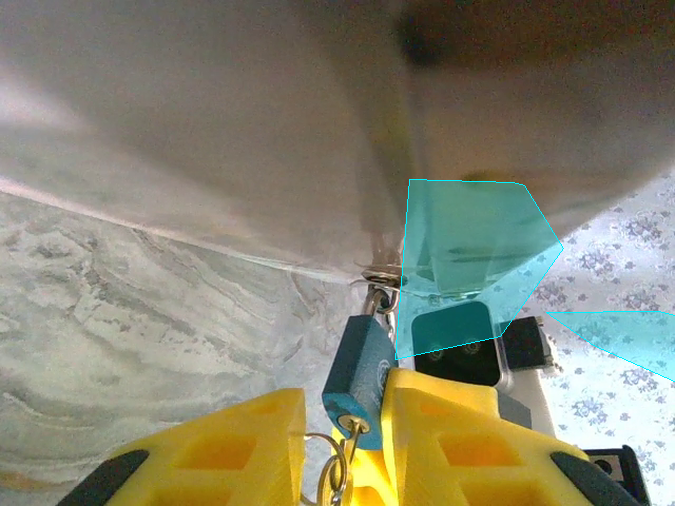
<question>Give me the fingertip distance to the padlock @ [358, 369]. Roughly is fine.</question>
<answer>1 cm</answer>
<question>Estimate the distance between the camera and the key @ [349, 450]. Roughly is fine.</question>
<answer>10 cm</answer>
